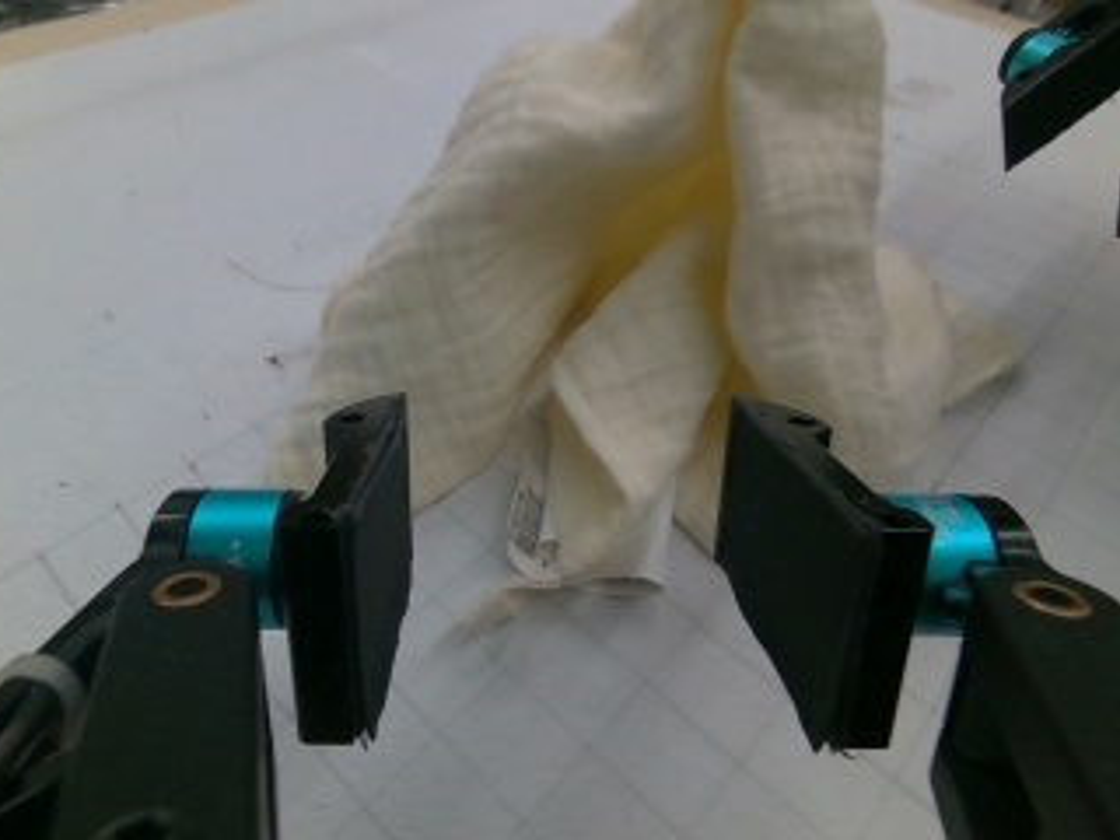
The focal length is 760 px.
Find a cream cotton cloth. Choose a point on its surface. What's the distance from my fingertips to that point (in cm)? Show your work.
Where the fingertips would meet: at (558, 470), depth: about 11.4 cm
Cream cotton cloth: at (624, 271), depth: about 19.3 cm
Ahead = object depth - fingertip depth = 19.3 - 11.4 = 7.9 cm
Right of the fingertips: about 2.4 cm
Down from the fingertips: about -4.5 cm
Total distance = sqrt(ahead^2 + right^2 + down^2) = sqrt(7.9^2 + 2.4^2 + (-4.5)^2) = 9.4 cm
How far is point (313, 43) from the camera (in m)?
0.387
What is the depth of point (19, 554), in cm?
17.7
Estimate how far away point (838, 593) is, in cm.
7.6
